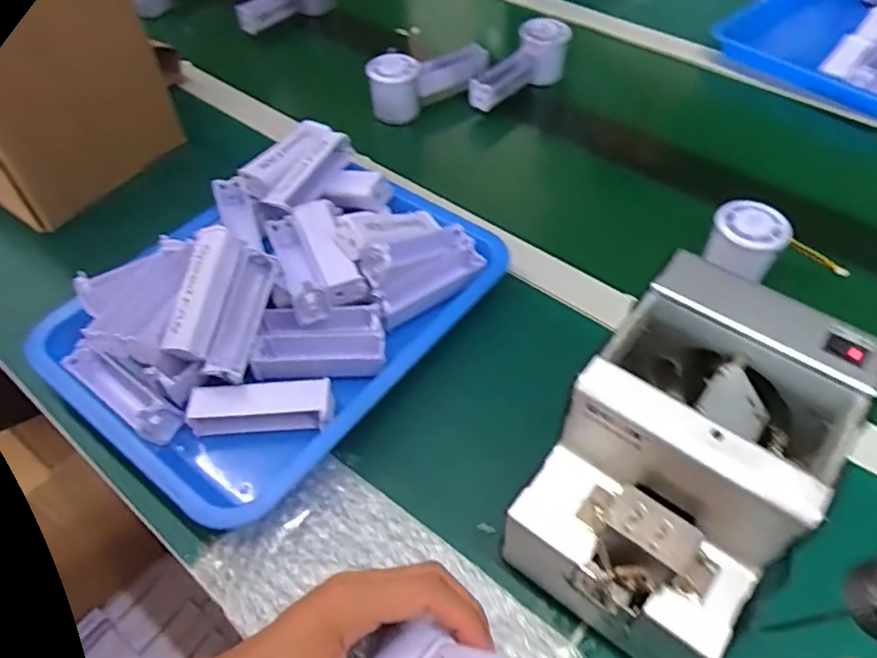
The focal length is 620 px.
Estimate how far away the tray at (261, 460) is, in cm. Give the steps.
Edges: (420, 196), (143, 476)
True size ≈ 32.6 cm
Apparent size = sqrt((420 - 143)^2 + (476 - 196)^2) = 394 px
Distance = focal length * true size / apparent size = 620 * 32.6 / 394 = 51.3 cm
